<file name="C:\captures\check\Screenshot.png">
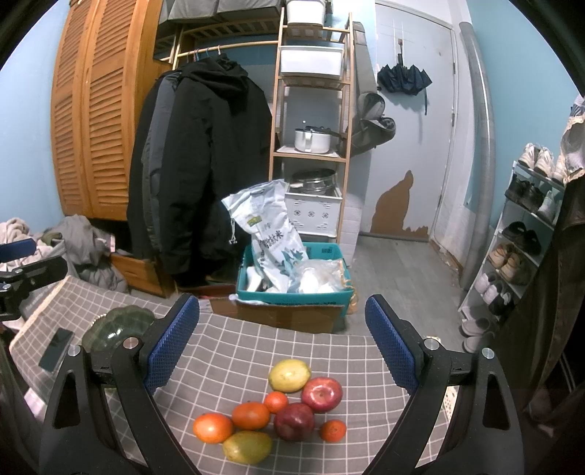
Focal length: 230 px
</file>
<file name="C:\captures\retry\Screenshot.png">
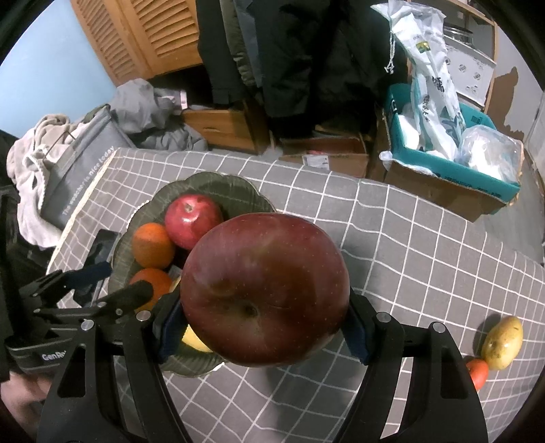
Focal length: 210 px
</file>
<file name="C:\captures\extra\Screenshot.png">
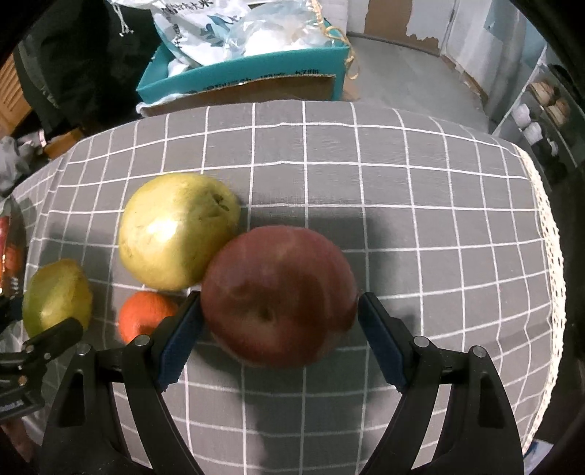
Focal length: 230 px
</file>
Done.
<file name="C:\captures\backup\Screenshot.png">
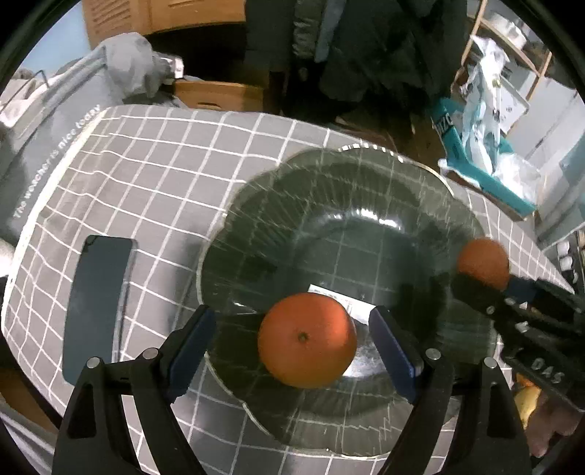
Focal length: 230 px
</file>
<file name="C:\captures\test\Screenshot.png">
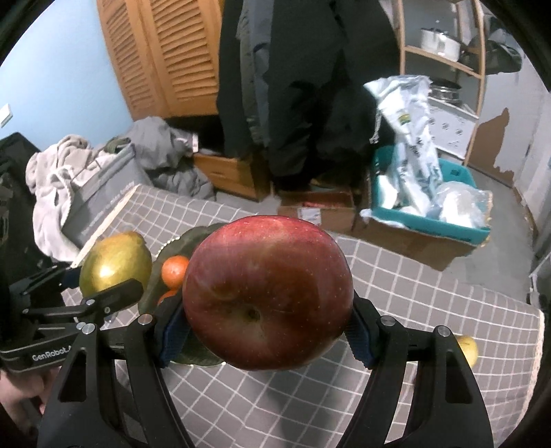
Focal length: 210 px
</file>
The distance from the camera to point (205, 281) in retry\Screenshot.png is 7.8 centimeters.
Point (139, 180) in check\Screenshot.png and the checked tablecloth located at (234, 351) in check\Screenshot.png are 64.6 centimeters apart.
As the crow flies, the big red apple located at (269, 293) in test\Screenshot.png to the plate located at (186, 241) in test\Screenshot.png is 33.8 centimeters.
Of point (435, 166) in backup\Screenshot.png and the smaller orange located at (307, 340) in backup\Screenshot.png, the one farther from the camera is point (435, 166) in backup\Screenshot.png.
